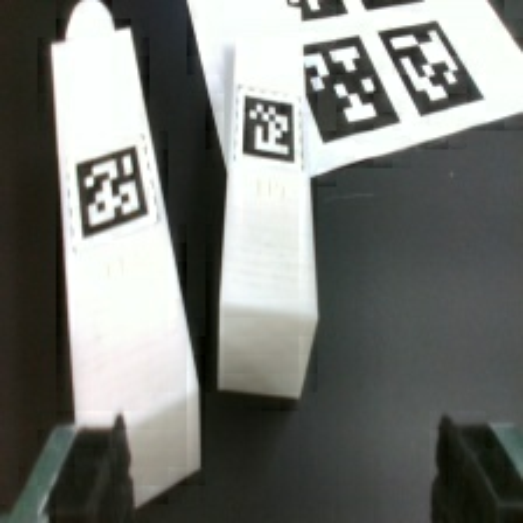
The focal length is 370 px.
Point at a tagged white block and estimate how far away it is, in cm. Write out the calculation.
Position in the image: (131, 356)
Edges: (67, 255), (169, 247)
Size in pixels = √((169 − 67)² + (255 − 247)²) = 102 px
Real size ≈ 3.0 cm
Depth = focal length × real size ÷ size in pixels = 370 × 3.0 ÷ 102 = 10.9 cm
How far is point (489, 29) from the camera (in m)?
0.252
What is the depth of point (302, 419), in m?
0.133
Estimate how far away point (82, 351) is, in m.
0.101
